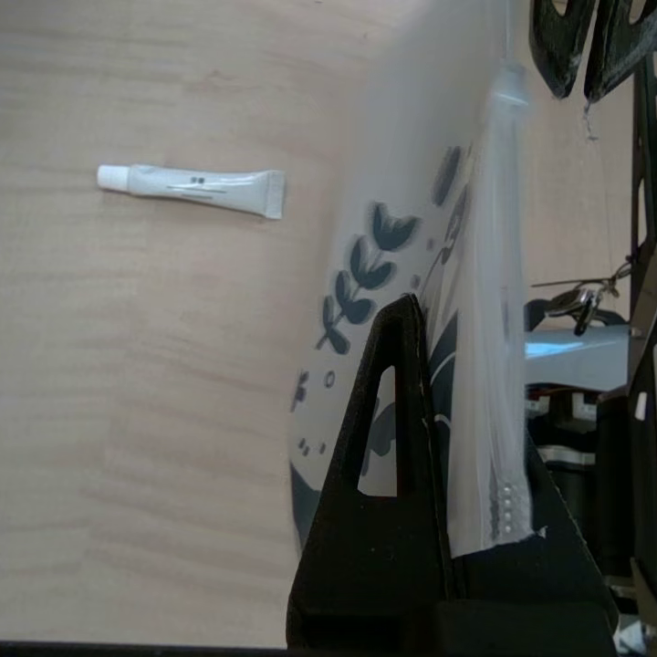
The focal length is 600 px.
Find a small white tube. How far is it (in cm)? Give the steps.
Pixel: (247, 192)
Opposite edges: (98, 172), (283, 195)
Apparent span = √((283 − 98)² + (195 − 172)²) = 186 px
Physical span ≈ 7.5 cm
Depth = focal length × physical span / apparent span = 600 × 7.5 / 186 = 24.2 cm
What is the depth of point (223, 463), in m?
0.217
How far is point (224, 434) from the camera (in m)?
0.221
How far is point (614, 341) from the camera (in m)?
0.817
